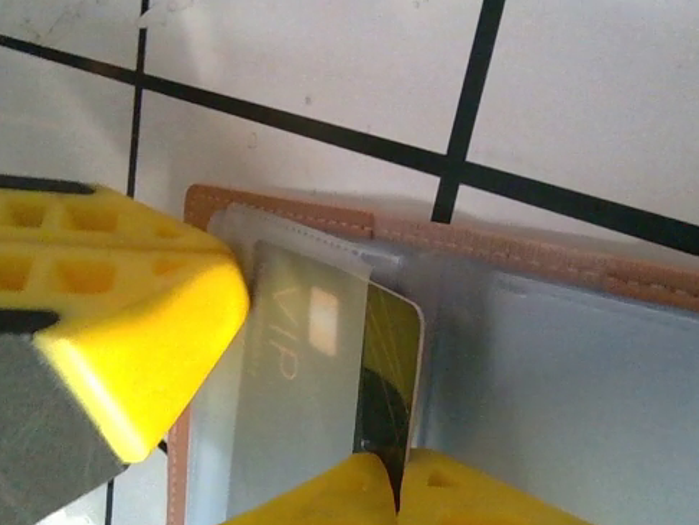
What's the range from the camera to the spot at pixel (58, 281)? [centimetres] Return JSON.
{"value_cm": 10.0}

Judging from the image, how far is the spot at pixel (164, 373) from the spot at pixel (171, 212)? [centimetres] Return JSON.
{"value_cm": 6.0}

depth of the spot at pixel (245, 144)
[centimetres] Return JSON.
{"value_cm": 13.0}

